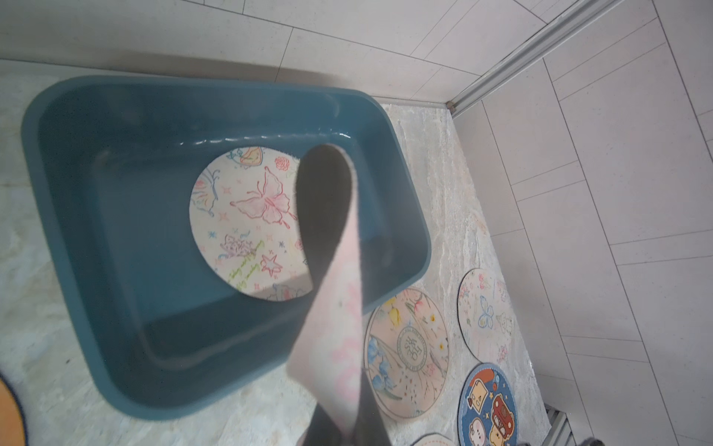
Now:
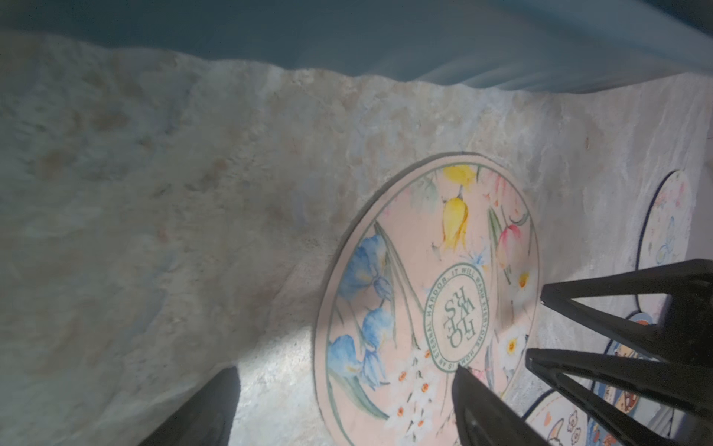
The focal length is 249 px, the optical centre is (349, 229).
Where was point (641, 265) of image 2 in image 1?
[466, 335]
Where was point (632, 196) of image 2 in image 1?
[439, 299]
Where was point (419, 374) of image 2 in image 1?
out of view
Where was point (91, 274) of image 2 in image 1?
out of view
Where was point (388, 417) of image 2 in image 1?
out of view
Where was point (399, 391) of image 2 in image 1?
out of view
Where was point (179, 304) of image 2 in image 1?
out of view
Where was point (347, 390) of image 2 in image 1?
out of view
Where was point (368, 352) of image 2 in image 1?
out of view
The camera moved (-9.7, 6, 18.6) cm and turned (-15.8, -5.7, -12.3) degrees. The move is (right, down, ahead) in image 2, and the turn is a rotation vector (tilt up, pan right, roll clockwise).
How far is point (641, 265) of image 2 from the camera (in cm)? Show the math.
Match in image 1: (466, 335)
Lens distortion: small
With the camera's turn undone = (466, 335) rotated by (15.8, 5.7, 12.3) degrees = (468, 288)
Disparity in x = 468 - 641 = -173 px
Pixels from centre = 468 - 349 = 119 px
Depth = (focal length × move right - pixels from centre × move ahead) / disparity = (249 × (-9.7) - 119 × 18.6) / (-173) = (-2415.3 - 2213.4) / (-173) = -4628.7 / (-173) = 26.8 cm
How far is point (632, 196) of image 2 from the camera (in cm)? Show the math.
Match in image 1: (439, 299)
Lens distortion: small
With the camera's turn undone = (439, 299) rotated by (15.8, 5.7, 12.3) degrees = (453, 250)
Disparity in x = 453 - 632 = -179 px
Pixels from centre = 453 - 349 = 104 px
Depth = (focal length × move right - pixels from centre × move ahead) / disparity = (249 × (-9.7) - 104 × 18.6) / (-179) = (-2415.3 - 1934.4) / (-179) = -4349.7 / (-179) = 24.3 cm
